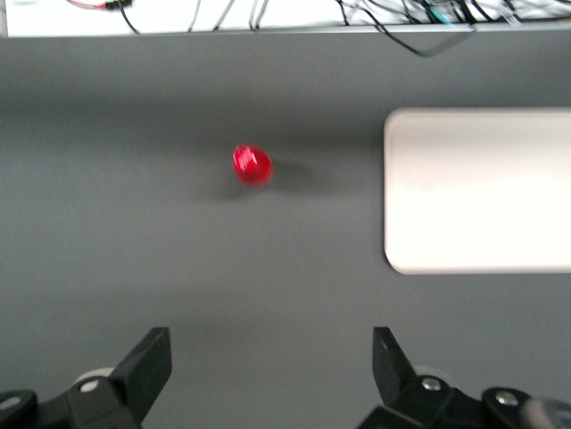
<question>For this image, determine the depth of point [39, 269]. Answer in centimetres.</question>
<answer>about 56cm</answer>
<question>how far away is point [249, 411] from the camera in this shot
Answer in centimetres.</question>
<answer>about 57cm</answer>
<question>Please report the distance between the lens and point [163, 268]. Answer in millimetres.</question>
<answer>about 563mm</answer>
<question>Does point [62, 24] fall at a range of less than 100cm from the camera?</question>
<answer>yep</answer>
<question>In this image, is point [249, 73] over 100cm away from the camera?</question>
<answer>nope</answer>
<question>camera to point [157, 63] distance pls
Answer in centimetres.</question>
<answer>about 56cm</answer>
